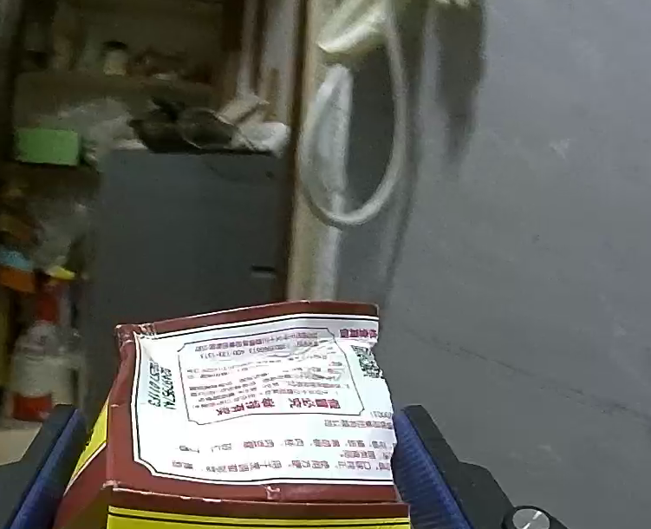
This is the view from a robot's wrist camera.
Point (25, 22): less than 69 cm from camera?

No

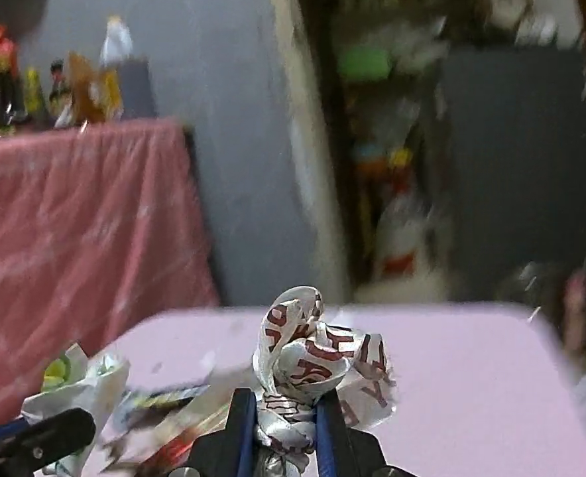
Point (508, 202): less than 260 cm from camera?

Yes

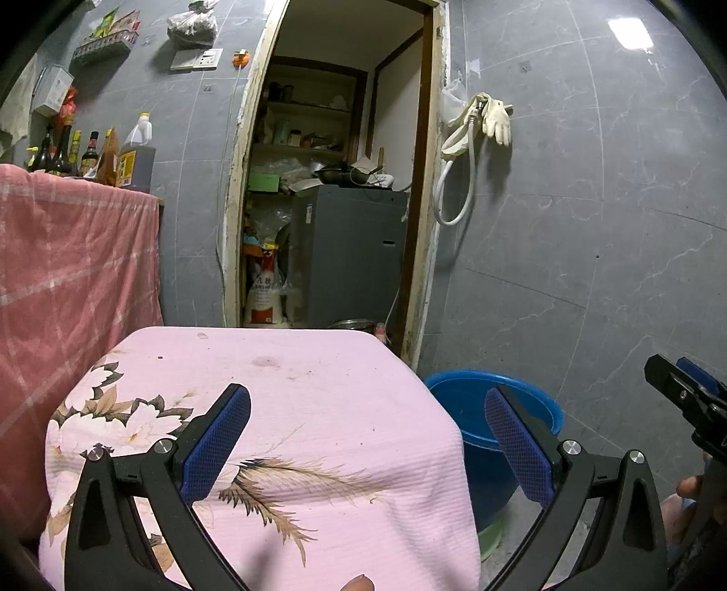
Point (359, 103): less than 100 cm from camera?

No

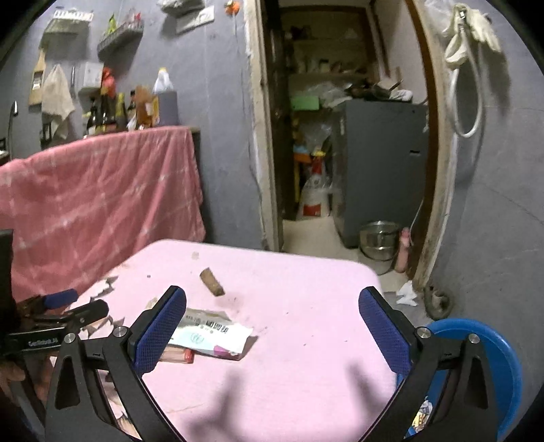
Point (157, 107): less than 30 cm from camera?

No

